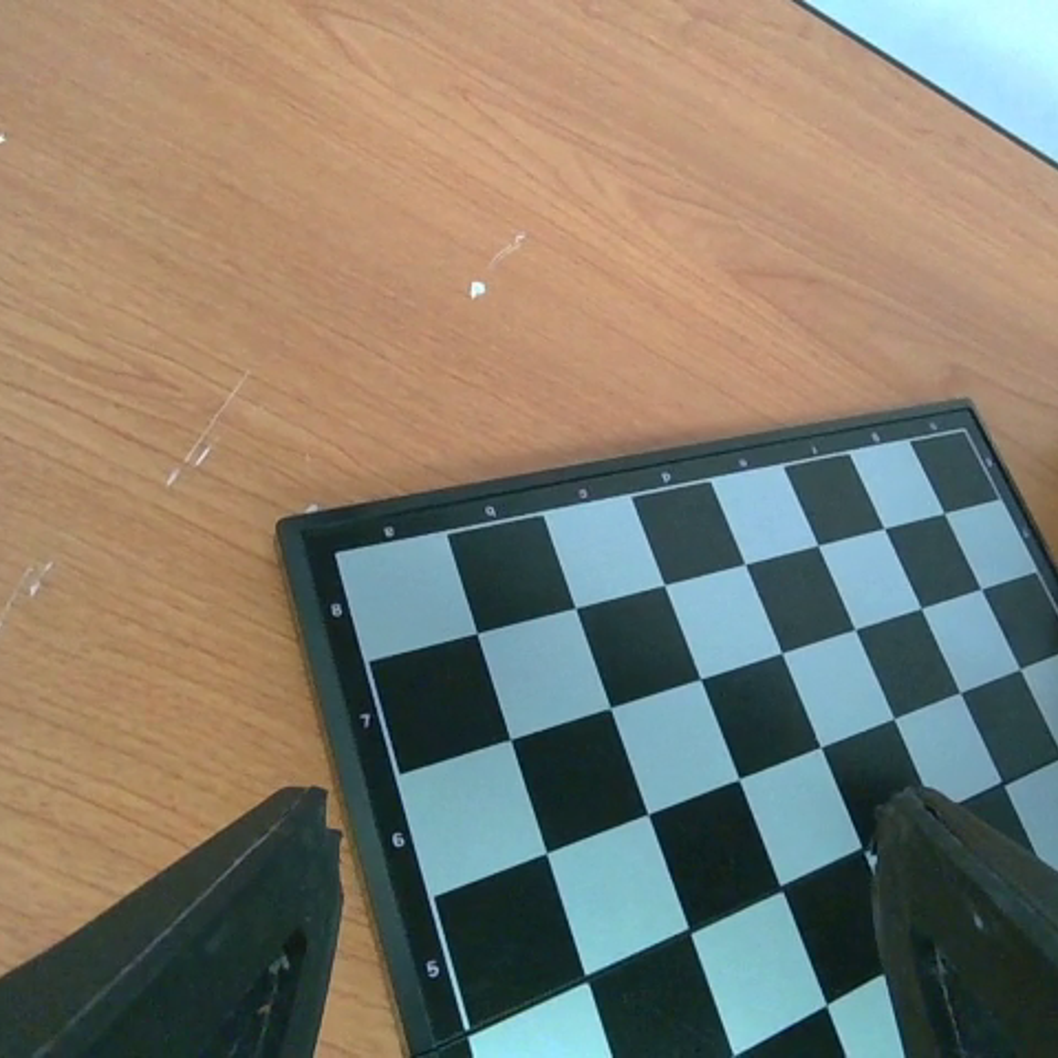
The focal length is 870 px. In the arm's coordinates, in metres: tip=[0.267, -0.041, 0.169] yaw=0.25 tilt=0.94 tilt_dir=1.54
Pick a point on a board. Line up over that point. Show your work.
Board: at (631, 693)
Spot straight below the gripper: (409, 906)
Offset right in the image ≈ 0.059 m
Offset up in the image ≈ 0.059 m
Image right, in the arm's axes = (cos(yaw), sin(yaw)) = (cos(0.25), sin(0.25)) = (0.969, 0.247)
Image up, in the arm's axes = (-sin(yaw), cos(yaw)) = (-0.247, 0.969)
Move = offset right × image right + offset up × image up = 0.059 × (0.969, 0.247) + 0.059 × (-0.247, 0.969) = (0.043, 0.072) m
Goal = tip + move = (0.267, -0.041) + (0.043, 0.072) = (0.310, 0.031) m
Distance to move = √(0.043² + 0.072²) = 0.084 m
Lined up before the move (within 0.02 m)? 0.084 ≥ 0.02, so no
